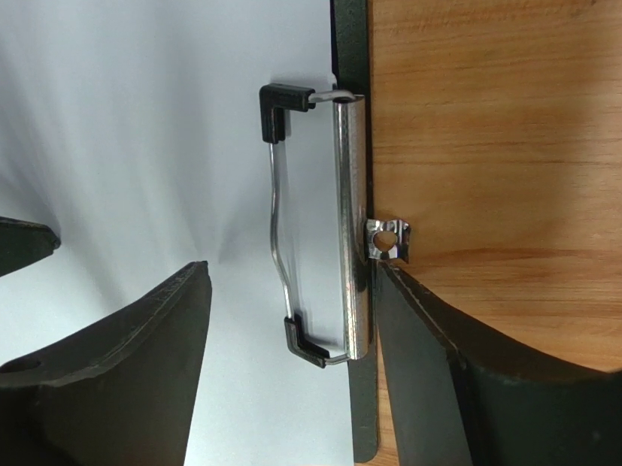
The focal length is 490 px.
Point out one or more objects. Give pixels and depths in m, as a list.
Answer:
- folder (349, 16): 0.118 m
- clip (353, 229): 0.142 m

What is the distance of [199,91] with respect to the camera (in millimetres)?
143

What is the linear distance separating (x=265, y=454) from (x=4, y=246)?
146 millimetres

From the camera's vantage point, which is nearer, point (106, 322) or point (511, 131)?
point (106, 322)

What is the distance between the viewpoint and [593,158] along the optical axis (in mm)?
117

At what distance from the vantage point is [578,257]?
0.131 meters

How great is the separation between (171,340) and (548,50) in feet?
0.345

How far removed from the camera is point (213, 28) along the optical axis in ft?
0.431

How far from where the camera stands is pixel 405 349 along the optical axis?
10.7 centimetres

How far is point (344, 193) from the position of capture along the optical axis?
0.137 meters

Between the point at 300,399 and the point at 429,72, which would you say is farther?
the point at 300,399

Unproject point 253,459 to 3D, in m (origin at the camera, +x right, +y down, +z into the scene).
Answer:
(-0.028, 0.109, 0.235)

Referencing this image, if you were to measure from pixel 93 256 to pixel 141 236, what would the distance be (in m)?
0.031

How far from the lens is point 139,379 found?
3.29 inches

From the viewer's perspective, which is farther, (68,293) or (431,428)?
(68,293)

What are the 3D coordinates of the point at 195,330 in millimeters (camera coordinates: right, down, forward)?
(-31, 26, 128)

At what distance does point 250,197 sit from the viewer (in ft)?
0.514

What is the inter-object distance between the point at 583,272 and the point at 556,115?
0.148 feet
